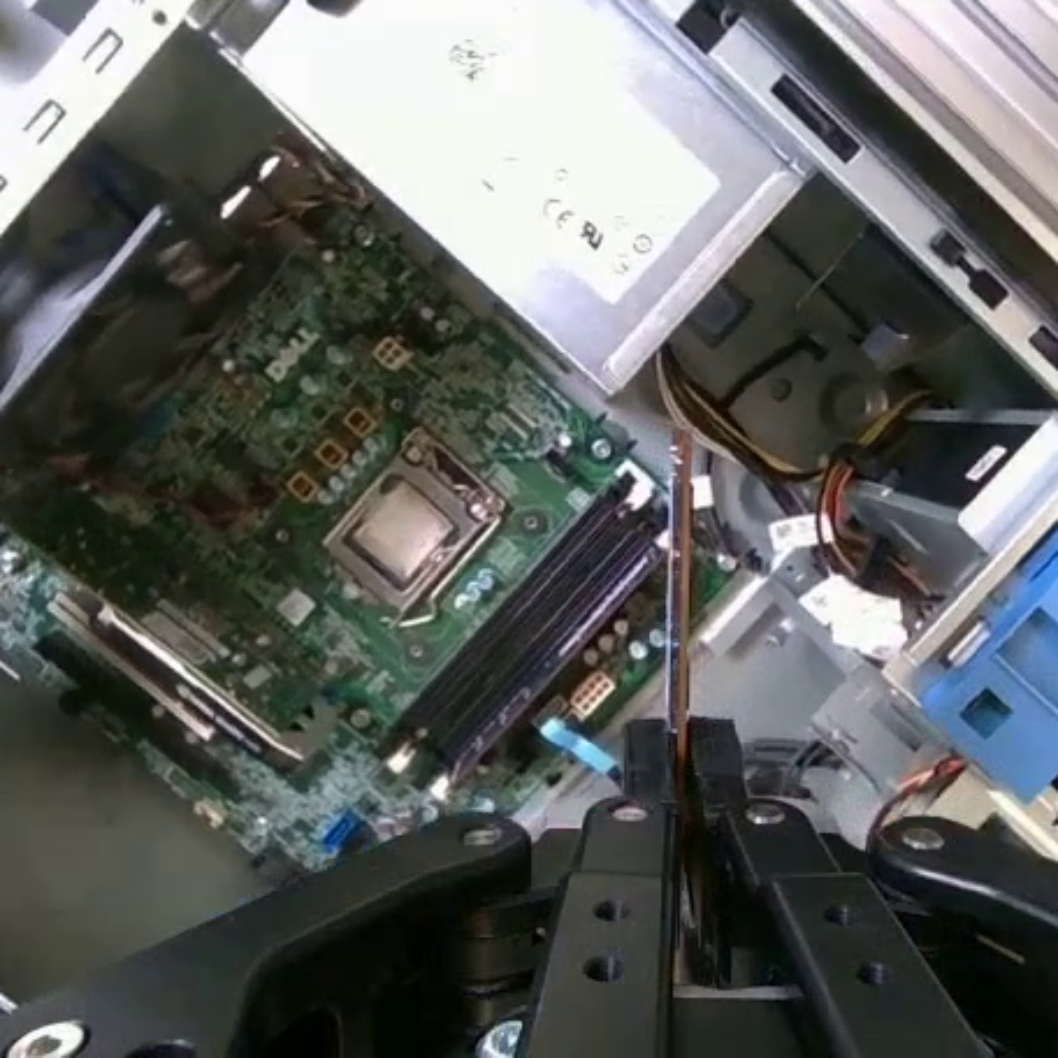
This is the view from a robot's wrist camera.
The physical width of the square silver processor chip at (428, 513) comes out to 7 centimetres.
